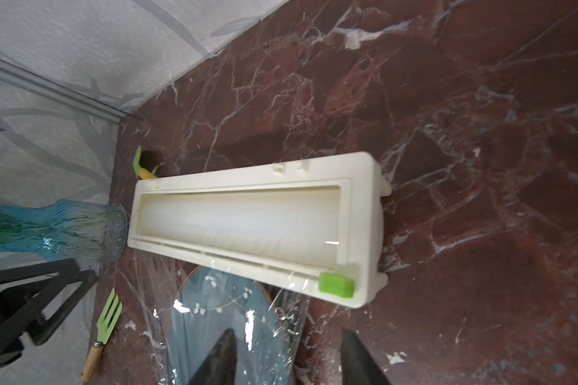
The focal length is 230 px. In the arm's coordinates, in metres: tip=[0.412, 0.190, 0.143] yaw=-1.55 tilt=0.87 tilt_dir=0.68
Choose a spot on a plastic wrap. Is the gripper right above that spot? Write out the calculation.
Plastic wrap: at (201, 301)
Where the gripper would land: (377, 293)
Error right in the picture ≈ -0.233 m
Error up in the picture ≈ -0.030 m
Picture right, in the arm's axes = (cos(yaw), sin(yaw)) = (cos(-1.55), sin(-1.55)) = (0.021, -1.000)
Picture up, in the arm's axes = (-sin(yaw), cos(yaw)) = (1.000, 0.021)
Move = error right × picture right + error up × picture up = -0.233 × (0.021, -1.000) + (-0.030) × (1.000, 0.021) = (-0.035, 0.232) m
Goal = tip + move = (0.412, 0.190) + (-0.035, 0.232) = (0.377, 0.422) m
Distance to move = √((-0.035)² + 0.232²) = 0.235 m
Lined up (within 0.02 m)? 0.235 ≥ 0.02, so no
